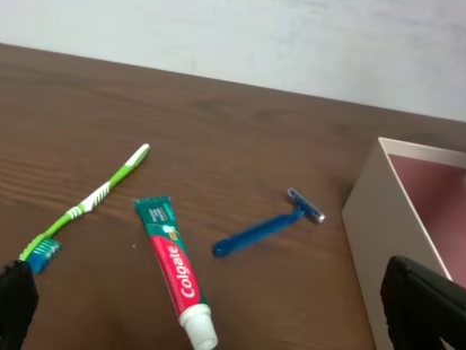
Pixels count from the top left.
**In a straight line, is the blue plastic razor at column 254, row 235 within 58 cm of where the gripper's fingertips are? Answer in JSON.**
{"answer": true}

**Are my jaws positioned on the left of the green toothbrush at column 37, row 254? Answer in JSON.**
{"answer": false}

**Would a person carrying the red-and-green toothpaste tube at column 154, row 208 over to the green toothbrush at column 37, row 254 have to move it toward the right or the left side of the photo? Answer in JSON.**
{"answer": "left"}

